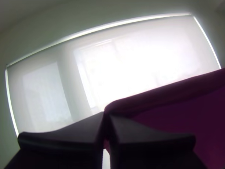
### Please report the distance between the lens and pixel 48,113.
59.4 cm

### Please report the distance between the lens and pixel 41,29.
66.4 cm

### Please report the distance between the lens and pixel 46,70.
62.9 cm

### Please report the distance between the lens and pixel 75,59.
64.4 cm

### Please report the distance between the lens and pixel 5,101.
57.8 cm

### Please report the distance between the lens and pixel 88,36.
66.6 cm

